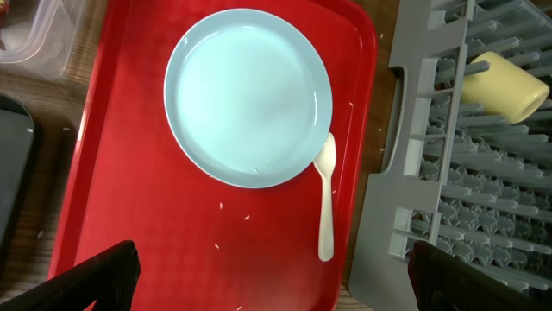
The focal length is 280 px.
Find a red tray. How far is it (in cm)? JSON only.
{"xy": [129, 215], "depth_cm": 26.4}
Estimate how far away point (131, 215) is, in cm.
26.5
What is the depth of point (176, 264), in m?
0.280
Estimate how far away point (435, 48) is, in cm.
33.1
